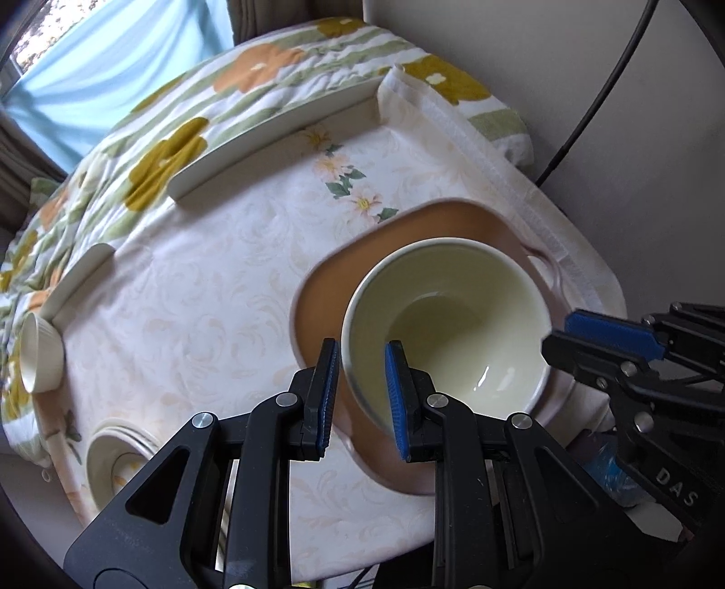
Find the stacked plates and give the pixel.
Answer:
(116,458)

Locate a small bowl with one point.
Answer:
(41, 354)

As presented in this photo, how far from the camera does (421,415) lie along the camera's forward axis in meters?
0.073

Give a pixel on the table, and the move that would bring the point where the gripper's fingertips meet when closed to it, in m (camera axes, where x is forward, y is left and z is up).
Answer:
[218, 281], offset (0.098, 0.129, 0.034)

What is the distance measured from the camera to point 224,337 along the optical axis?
0.212 meters

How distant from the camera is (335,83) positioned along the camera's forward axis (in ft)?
2.002

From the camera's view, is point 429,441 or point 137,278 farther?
point 137,278

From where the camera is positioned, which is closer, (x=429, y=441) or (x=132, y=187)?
(x=429, y=441)

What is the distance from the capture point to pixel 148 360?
206 millimetres

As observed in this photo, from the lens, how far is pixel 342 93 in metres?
0.269

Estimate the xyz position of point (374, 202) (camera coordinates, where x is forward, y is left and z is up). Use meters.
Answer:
(0.245, -0.012, 0.071)

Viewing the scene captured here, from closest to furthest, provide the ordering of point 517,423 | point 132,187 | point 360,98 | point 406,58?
point 517,423
point 360,98
point 132,187
point 406,58

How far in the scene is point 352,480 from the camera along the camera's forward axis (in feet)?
0.558

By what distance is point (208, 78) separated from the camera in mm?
677

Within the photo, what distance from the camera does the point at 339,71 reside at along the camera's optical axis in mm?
631

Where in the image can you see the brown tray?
[326,290]

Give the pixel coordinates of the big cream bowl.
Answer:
[447, 331]

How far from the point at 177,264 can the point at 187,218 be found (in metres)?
0.052

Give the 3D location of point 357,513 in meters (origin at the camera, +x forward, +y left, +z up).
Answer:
(0.159, 0.003, -0.179)

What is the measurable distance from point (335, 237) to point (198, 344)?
0.155m

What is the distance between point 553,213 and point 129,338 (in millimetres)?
443

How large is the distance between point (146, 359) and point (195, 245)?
127mm
